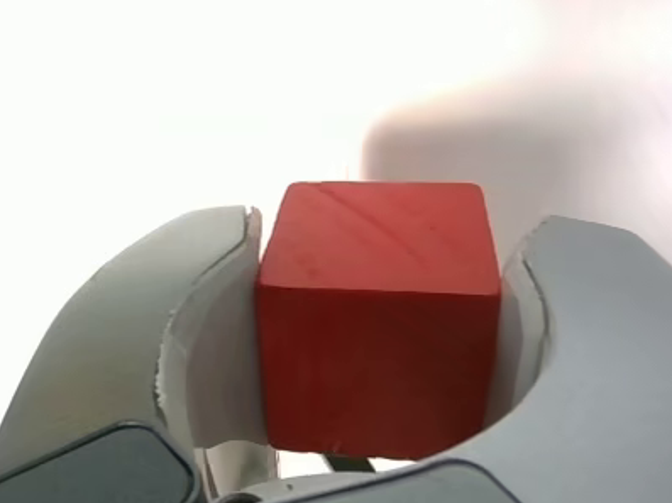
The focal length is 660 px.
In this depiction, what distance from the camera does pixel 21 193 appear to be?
0.218 meters

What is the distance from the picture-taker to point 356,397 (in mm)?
116

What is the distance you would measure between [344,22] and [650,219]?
107 mm

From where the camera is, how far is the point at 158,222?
8.64 inches

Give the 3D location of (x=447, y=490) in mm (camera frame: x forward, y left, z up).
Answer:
(61, -10, -22)

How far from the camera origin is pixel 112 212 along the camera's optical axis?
0.219 metres

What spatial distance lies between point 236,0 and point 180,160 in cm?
5.2

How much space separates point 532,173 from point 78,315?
0.150 m

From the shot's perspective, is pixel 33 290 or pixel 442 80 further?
pixel 33 290

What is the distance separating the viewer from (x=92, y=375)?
0.078 m

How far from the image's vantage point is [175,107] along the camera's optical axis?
0.199 m

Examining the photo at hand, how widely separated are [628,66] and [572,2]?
0.077 ft

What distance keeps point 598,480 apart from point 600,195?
0.156 meters

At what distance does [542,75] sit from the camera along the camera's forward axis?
0.188 metres

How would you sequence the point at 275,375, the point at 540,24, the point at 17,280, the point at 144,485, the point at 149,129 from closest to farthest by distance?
the point at 144,485
the point at 275,375
the point at 540,24
the point at 149,129
the point at 17,280

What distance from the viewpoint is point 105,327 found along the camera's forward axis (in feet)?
0.279

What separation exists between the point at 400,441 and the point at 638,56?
0.414 ft

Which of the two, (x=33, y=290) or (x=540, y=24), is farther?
(x=33, y=290)

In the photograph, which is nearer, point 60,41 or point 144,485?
point 144,485

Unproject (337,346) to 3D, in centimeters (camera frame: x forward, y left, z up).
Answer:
(11.2, 0.0, -1.6)

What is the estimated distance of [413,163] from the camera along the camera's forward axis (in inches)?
7.99

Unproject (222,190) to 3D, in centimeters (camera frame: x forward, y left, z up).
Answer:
(21.2, 3.7, 2.0)

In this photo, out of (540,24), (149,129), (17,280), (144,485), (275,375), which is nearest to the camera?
(144,485)
